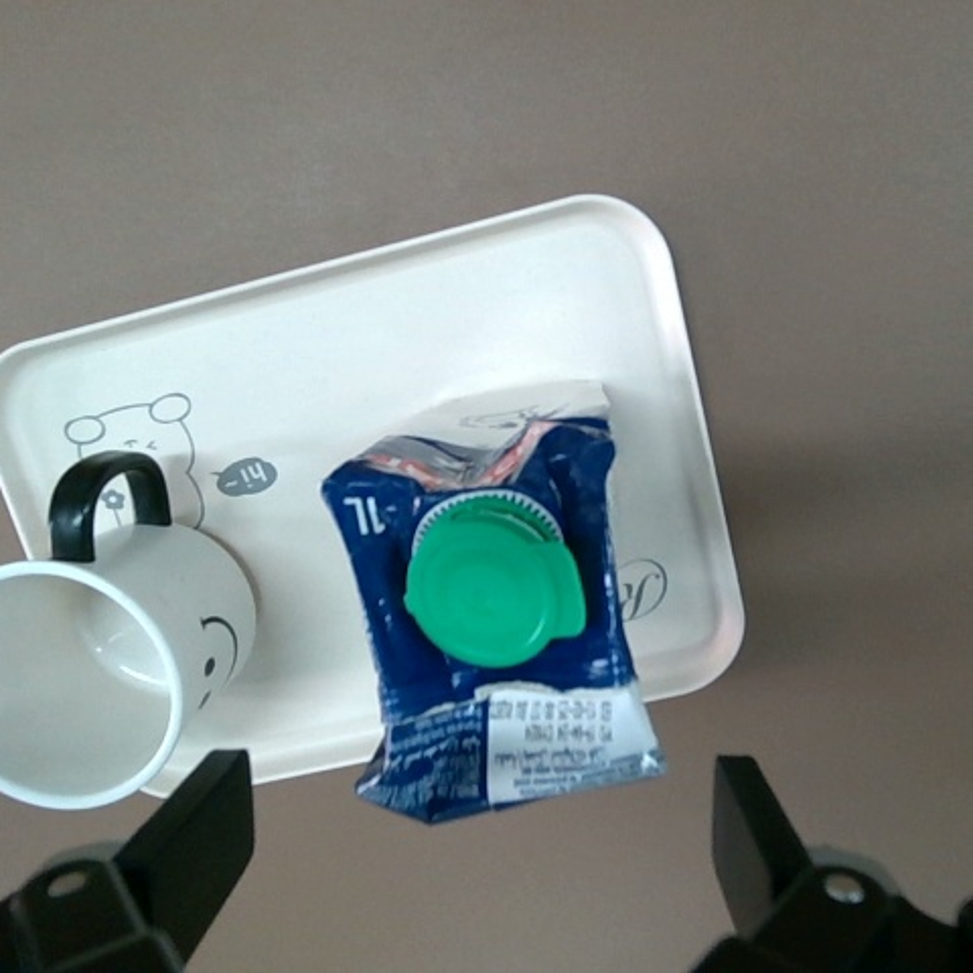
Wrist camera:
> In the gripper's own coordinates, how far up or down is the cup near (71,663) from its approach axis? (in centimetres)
Down 3.9 centimetres.
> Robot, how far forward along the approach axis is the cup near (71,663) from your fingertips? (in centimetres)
18.3 centimetres.
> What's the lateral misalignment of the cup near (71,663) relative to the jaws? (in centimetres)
Left 19.8 centimetres.
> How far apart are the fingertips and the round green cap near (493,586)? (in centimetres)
4.4 centimetres.
